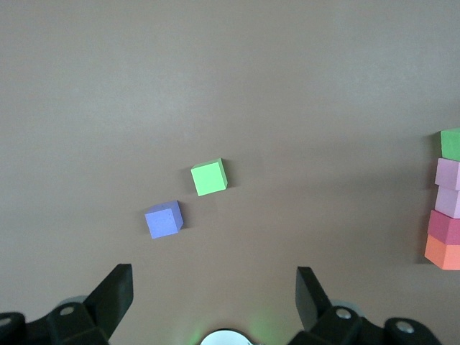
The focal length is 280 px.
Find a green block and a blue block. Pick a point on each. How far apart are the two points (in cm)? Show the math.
Green block: at (208, 174), depth: about 58.3 cm
Blue block: at (163, 218), depth: about 60.9 cm
Difference in the image plane: about 14.1 cm
Depth difference = 60.9 - 58.3 = 2.6 cm
Straight-line distance = sqrt(difference in the image plane^2 + depth difference^2) = sqrt(14.1^2 + 2.6^2) = 14.3 cm
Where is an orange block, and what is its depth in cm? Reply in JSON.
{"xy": [444, 255], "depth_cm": 61.0}
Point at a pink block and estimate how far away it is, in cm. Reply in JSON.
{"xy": [448, 172], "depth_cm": 59.4}
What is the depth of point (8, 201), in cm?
67.5
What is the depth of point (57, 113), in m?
0.626
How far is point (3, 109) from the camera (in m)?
0.629
